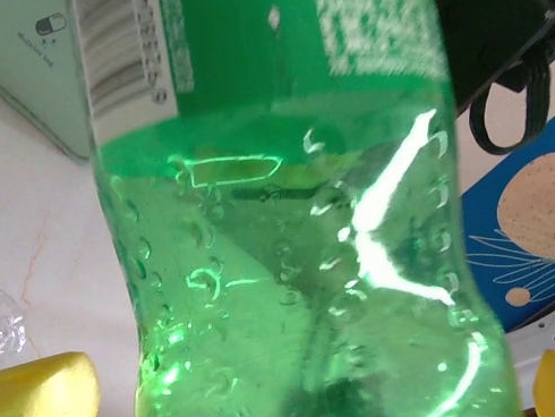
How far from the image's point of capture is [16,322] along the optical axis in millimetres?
401

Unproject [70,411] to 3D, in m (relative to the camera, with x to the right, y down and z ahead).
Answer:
(-0.040, 0.039, 0.088)

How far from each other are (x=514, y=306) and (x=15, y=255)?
65.6cm

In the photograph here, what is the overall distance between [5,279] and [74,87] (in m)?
0.24

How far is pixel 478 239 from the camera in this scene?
642mm

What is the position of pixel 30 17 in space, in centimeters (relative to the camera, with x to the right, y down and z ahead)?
(-27.7, -21.4, 51.4)

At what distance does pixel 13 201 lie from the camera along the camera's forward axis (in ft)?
1.58

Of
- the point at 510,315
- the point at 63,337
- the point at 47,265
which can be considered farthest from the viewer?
the point at 510,315

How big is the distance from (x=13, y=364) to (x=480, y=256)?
1.952 ft

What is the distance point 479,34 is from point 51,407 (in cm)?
12.7

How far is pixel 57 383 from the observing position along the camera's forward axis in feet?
0.28

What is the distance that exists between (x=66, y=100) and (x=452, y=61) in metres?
0.53

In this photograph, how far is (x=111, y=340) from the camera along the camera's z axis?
17.50 inches

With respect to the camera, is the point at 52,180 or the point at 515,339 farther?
the point at 52,180

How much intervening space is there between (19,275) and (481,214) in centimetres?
57.3

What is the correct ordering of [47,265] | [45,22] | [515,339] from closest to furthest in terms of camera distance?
[515,339] < [47,265] < [45,22]

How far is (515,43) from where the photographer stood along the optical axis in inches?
4.21

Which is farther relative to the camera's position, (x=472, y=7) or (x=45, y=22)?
(x=45, y=22)

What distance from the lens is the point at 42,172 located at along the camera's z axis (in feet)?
1.75

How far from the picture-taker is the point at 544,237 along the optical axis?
0.61 meters

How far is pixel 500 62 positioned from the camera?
0.11 m

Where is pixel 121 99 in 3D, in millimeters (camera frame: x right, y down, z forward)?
(-21, -15, 61)

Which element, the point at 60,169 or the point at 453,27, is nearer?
the point at 453,27
